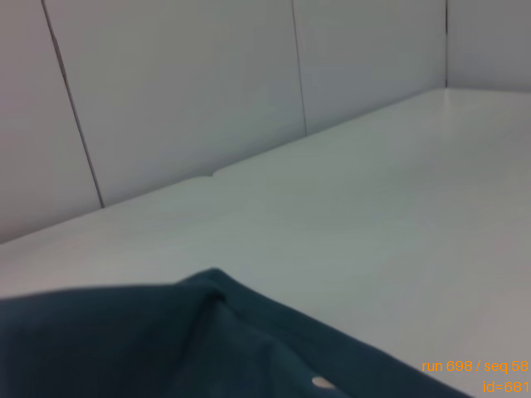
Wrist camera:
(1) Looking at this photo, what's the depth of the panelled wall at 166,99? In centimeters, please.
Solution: 72.7 cm
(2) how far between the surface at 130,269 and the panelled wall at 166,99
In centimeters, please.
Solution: 31.1 cm
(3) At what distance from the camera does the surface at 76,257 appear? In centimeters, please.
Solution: 54.7 cm
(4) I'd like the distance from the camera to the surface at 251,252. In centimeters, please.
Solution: 50.1 cm
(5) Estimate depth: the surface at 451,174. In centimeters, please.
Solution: 62.0 cm
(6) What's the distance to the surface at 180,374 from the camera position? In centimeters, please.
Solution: 34.4 cm
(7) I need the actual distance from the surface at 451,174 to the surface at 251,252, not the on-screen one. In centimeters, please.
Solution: 28.2 cm
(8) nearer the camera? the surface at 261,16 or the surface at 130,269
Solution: The surface at 130,269
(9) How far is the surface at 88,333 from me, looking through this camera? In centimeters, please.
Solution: 37.8 cm
